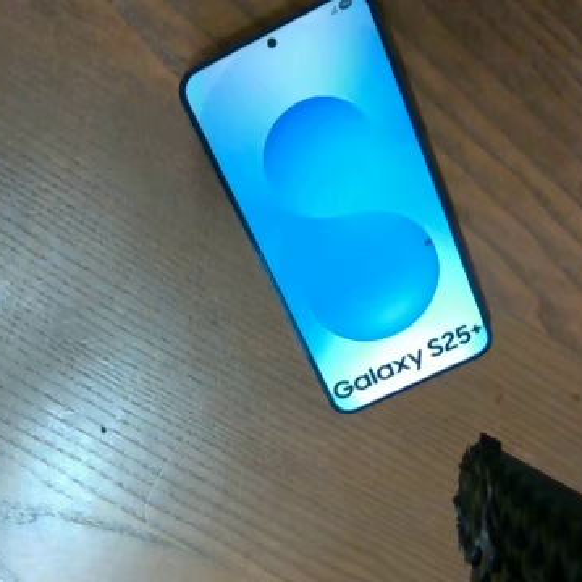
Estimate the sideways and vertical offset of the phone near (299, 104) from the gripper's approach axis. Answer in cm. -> 3.0 centimeters right and 5.0 centimeters up.
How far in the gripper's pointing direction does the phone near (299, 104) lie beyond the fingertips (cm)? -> 13.0 centimeters.
